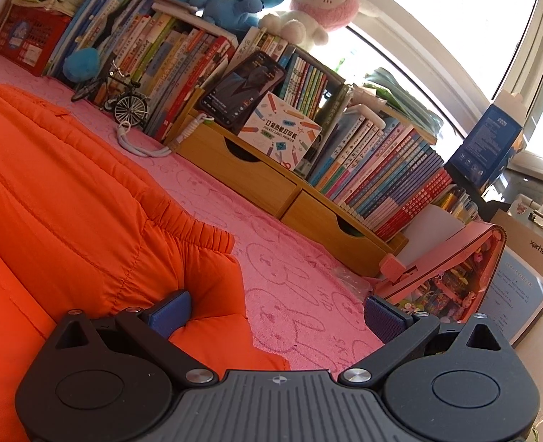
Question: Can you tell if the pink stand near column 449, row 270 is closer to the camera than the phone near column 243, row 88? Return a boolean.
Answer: true

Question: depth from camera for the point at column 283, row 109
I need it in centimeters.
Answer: approx. 43.2 centimeters

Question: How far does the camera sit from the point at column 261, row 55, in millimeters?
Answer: approx. 447 millimeters

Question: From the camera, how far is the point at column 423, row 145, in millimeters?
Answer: approx. 488 millimeters

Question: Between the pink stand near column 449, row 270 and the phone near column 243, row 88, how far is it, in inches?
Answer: approx. 18.3 inches

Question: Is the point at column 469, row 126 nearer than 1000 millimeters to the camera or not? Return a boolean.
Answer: true

